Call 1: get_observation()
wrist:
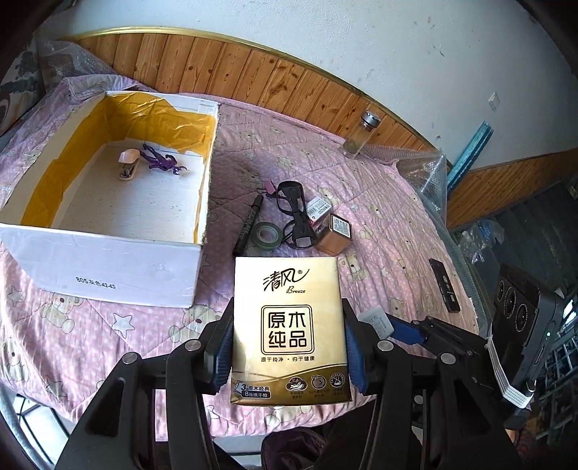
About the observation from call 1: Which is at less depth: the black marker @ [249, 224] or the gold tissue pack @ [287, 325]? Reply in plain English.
Closer: the gold tissue pack
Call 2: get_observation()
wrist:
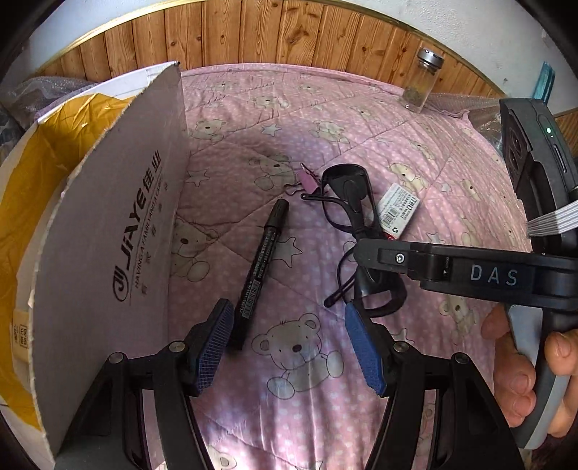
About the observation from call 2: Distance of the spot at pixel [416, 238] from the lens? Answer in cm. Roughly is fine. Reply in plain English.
Somewhere near 21 cm.
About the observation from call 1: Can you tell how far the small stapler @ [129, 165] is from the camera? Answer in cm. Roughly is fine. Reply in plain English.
Depth: 28 cm.
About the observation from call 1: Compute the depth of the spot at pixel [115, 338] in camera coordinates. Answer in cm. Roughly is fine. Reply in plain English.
Estimated at 17 cm.
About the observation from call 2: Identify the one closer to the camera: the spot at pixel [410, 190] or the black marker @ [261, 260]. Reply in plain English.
Pretty sure it's the black marker @ [261, 260].
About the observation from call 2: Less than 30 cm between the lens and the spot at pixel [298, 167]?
Yep.
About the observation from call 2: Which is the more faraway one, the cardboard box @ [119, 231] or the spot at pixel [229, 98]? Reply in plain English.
the spot at pixel [229, 98]
